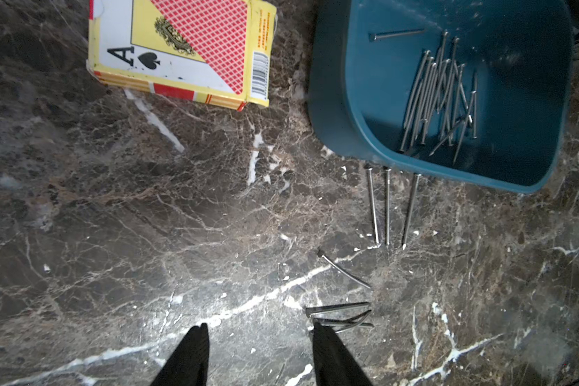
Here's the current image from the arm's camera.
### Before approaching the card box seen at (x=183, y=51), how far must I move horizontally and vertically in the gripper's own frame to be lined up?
4.9cm left / 10.1cm up

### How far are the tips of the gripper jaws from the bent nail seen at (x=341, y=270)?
14.3cm

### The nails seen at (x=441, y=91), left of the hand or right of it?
Right

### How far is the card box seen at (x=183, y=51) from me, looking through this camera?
14.5cm

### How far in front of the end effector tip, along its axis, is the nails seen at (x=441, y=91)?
20.6cm

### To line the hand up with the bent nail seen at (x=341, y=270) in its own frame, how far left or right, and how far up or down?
7.4cm right / 6.2cm down

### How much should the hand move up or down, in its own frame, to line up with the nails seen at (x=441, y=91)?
7.5cm up

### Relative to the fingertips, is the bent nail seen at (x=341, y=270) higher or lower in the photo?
Higher

